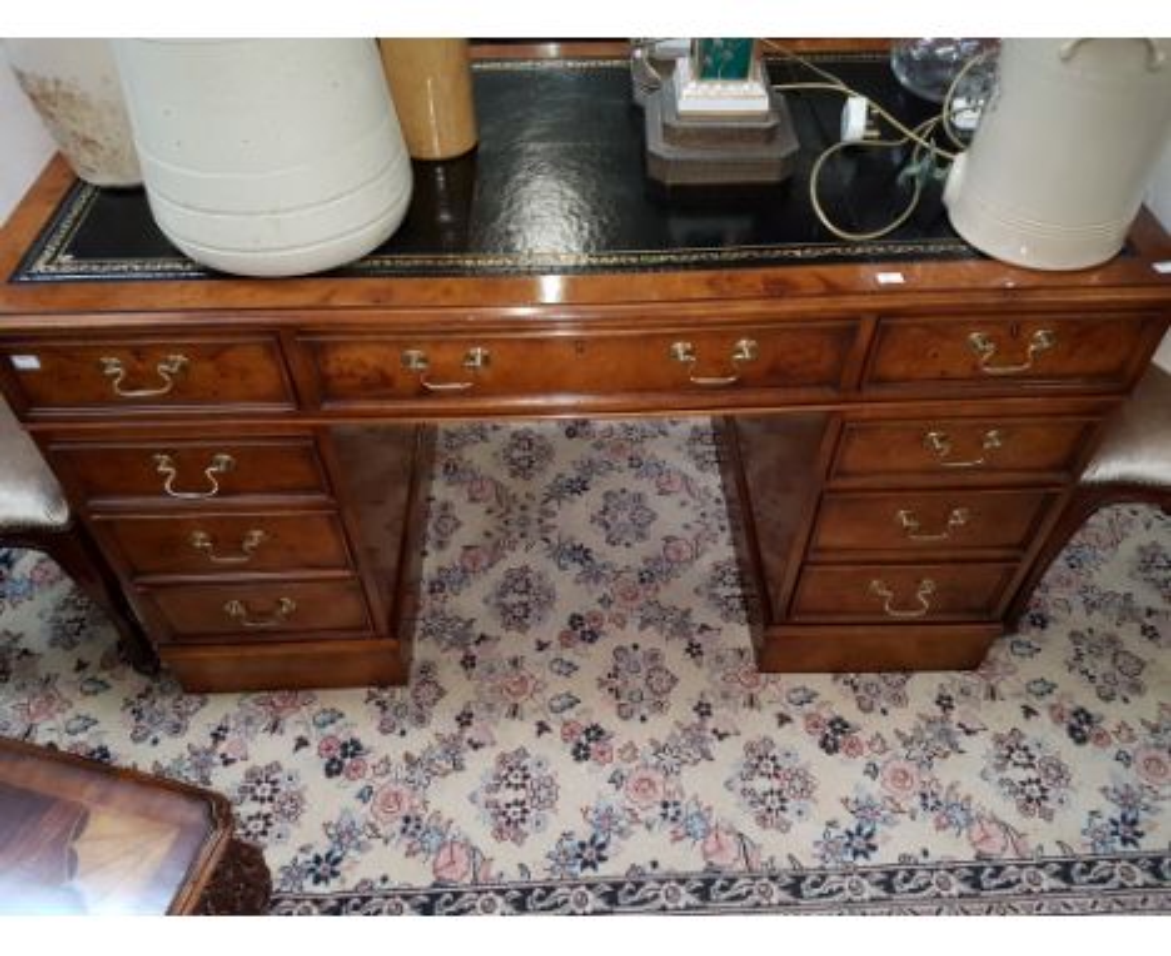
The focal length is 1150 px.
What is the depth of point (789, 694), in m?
1.86
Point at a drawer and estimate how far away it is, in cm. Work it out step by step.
Position in the image: (581, 361)
Endpoints: (316, 366), (846, 356)
Span in pixels = sqrt((846 - 316)^2 + (366 - 356)^2) = 530 px
Real span: about 62.3 cm
Distance from the camera = focal length * real span / span in pixels = 1150 * 62.3 / 530 = 135.2 cm
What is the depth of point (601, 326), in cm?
130.2
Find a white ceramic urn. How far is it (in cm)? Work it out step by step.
Position in the image: (266, 148)
Endpoints: (126, 93), (406, 206)
Span in pixels = sqrt((406 - 126)^2 + (206 - 93)^2) = 302 px
Real span: about 31.4 cm
Distance from the camera = focal length * real span / span in pixels = 1150 * 31.4 / 302 = 119.6 cm
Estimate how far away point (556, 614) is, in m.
1.98
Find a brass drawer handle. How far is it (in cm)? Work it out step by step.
Position in the image: (716, 381)
Endpoints: (676, 361), (759, 354)
Span in pixels = sqrt((759 - 676)^2 + (361 - 354)^2) = 83 px
Real span: about 9.7 cm
Distance from the camera = focal length * real span / span in pixels = 1150 * 9.7 / 83 = 134.4 cm
